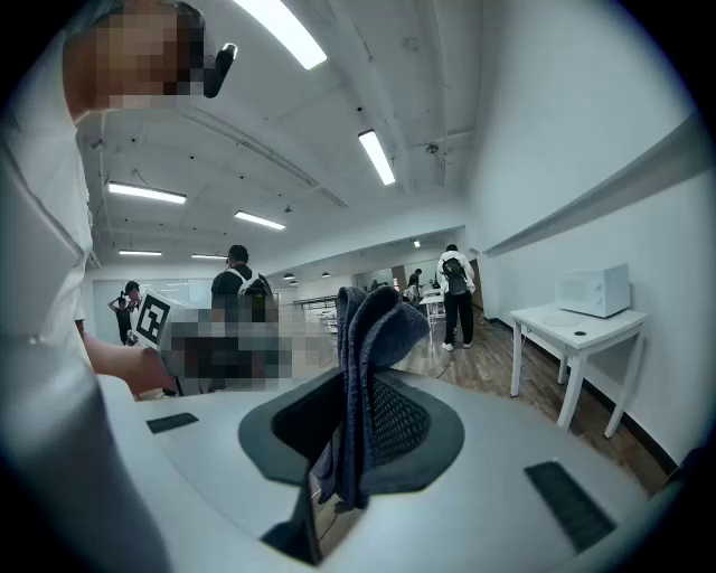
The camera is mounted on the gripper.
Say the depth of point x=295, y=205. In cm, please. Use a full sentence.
Relative to the camera, point x=295, y=205 sits at a depth of 407.3 centimetres.
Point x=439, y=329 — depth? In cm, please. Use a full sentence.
The distance from the camera to point x=439, y=329 is 341.7 centimetres.
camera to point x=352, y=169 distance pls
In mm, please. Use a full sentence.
From the lens, point x=352, y=169 is about 2959 millimetres away.
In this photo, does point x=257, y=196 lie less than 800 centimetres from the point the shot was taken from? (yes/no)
yes
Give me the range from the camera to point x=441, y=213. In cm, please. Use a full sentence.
The z-distance from the camera to point x=441, y=213 is 341.8 centimetres.
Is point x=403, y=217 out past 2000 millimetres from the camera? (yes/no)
yes
